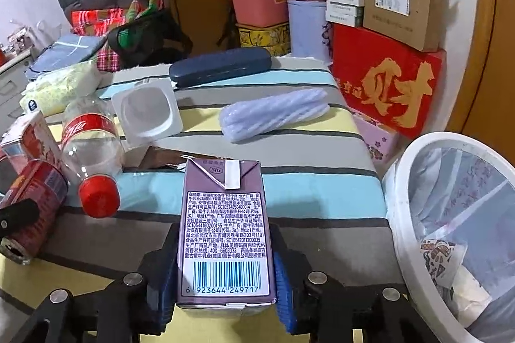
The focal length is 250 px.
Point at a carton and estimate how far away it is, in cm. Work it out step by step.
Location: (225, 252)
Edges: (179, 234), (269, 237)
Span in the image = sqrt((269 - 179)^2 + (237 - 234)^2) = 90 px
Physical span ≈ 3.4 cm
Distance = focal length * physical span / span in the image = 250 * 3.4 / 90 = 9.4 cm
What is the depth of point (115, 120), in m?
0.294
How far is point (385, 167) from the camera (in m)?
0.803
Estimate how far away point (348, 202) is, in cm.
16.6
